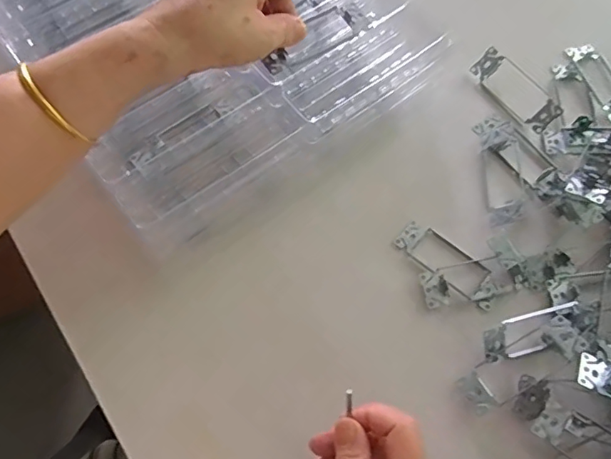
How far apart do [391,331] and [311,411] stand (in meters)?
0.098

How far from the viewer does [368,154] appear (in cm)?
51.1

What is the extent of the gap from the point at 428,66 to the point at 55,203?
370 millimetres

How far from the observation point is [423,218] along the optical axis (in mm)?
499

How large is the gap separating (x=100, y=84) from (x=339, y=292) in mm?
269

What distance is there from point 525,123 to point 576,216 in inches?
4.60

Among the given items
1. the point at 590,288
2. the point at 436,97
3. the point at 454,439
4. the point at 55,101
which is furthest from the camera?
the point at 436,97

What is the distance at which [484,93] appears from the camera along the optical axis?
561mm

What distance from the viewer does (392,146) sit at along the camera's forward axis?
20.36 inches

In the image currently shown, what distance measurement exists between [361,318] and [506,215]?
0.171m

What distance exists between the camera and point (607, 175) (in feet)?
1.631

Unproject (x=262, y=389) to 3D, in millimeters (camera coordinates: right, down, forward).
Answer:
(-38, 141, 449)

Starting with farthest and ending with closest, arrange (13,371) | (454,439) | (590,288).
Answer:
(13,371) > (590,288) > (454,439)

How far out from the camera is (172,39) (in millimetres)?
331

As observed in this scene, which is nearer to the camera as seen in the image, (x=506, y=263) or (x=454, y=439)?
(x=454, y=439)

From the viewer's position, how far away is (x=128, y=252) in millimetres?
469

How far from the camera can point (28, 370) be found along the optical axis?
1.057 meters

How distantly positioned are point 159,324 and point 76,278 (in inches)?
3.31

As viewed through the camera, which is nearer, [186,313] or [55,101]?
[55,101]

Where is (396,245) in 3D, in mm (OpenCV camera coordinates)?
(87, 15, 489)

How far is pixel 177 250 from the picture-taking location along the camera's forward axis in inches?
18.80

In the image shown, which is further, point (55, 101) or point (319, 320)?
point (319, 320)

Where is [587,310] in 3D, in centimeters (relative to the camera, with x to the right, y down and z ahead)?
(24.5, 7.0, 44.7)
